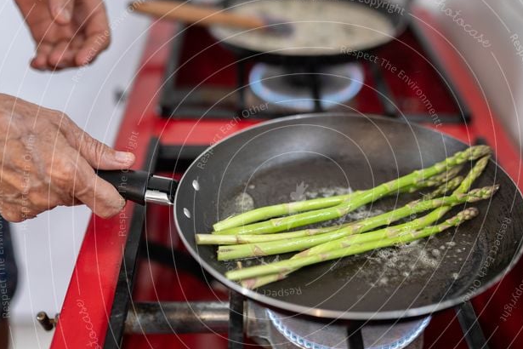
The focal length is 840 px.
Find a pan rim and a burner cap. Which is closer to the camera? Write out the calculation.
Pan rim: at (332, 311), depth ≈ 59.6 cm
Burner cap: at (337, 335), depth ≈ 65.8 cm
Depths: 59.6 < 65.8
Closer to the camera: pan rim
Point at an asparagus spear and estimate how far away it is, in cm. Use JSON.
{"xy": [353, 229], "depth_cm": 70.1}
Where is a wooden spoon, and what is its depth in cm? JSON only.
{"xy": [207, 15], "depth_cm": 92.5}
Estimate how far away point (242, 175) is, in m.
0.777
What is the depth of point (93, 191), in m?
0.669
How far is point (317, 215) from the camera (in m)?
0.720
